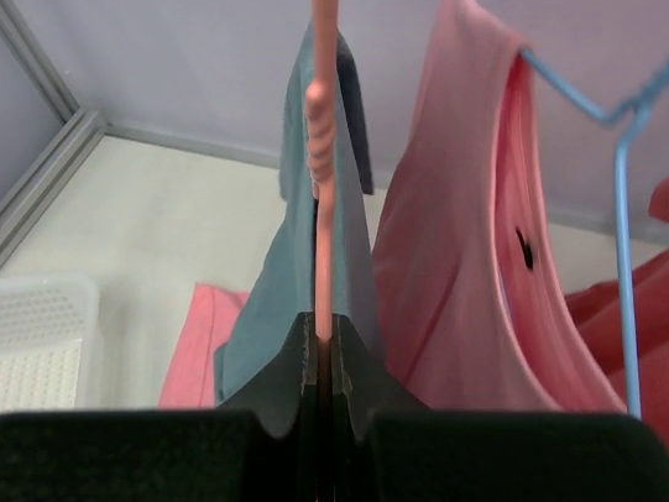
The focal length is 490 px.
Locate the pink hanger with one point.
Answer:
[324,148]

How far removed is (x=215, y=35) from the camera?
2.018ft

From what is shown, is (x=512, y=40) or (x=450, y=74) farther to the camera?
(x=450, y=74)

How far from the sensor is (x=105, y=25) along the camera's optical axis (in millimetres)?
660

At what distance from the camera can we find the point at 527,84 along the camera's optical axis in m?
0.236

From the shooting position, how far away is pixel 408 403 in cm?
8.1

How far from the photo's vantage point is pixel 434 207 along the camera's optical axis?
35.2 cm

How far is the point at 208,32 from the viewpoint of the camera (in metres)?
0.617

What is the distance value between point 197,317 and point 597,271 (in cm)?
51.6

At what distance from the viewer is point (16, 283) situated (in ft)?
1.754

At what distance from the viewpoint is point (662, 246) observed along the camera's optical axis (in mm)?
631

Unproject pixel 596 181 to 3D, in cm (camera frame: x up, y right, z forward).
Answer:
(8.9, 33.4, 61.8)

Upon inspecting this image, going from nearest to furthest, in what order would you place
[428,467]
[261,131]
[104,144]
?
[428,467] < [261,131] < [104,144]

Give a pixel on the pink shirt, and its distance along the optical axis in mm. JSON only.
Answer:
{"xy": [461, 208], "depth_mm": 307}

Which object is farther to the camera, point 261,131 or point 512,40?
point 261,131

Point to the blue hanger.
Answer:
(622, 184)

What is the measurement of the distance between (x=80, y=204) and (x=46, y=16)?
0.873 feet

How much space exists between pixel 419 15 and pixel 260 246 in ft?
1.138

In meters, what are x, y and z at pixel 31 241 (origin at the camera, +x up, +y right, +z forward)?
(0.013, -0.443, 0.698)

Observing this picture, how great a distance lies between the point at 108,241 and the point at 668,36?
705 millimetres
